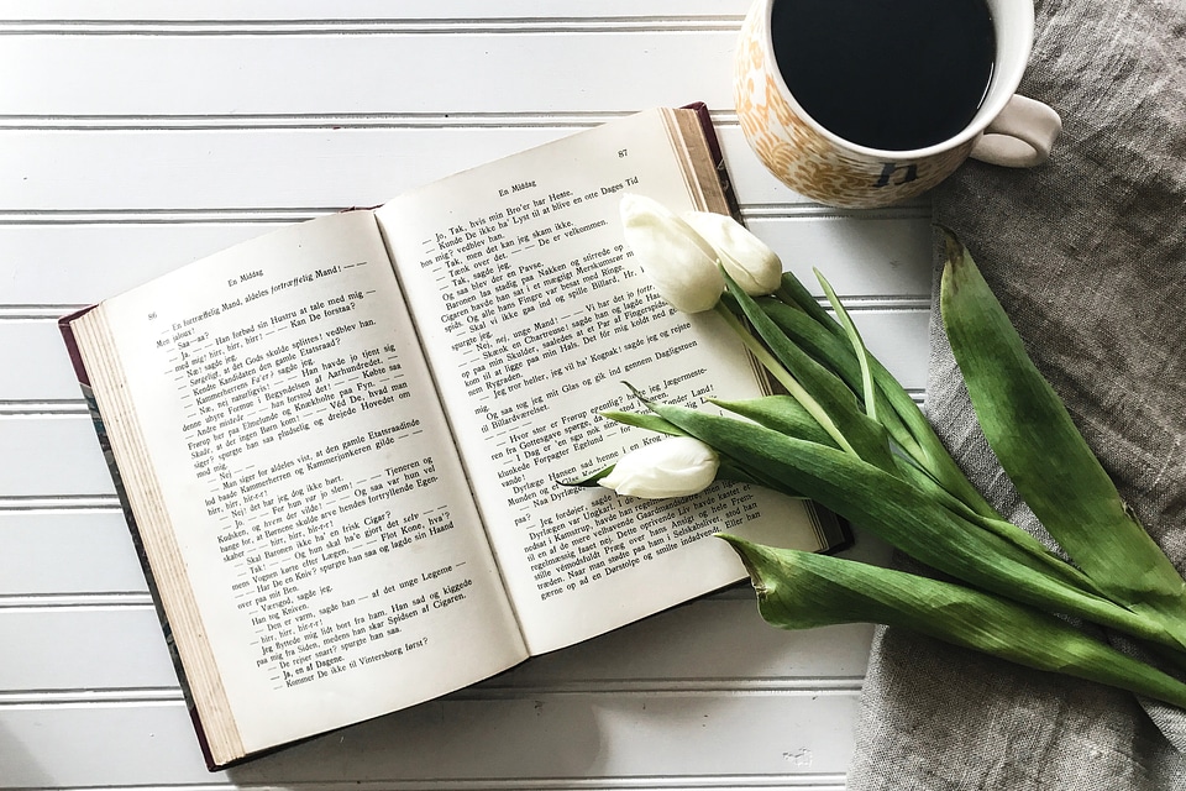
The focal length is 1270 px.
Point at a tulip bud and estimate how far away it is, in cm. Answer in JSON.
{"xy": [665, 469], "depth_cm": 45.2}
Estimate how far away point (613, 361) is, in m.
0.484
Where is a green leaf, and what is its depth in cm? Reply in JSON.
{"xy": [892, 393], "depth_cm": 45.8}
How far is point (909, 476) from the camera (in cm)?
44.7
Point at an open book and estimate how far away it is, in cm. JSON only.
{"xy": [414, 435], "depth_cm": 47.5}
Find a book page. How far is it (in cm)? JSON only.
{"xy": [308, 482], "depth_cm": 47.3}
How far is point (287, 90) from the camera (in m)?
0.508
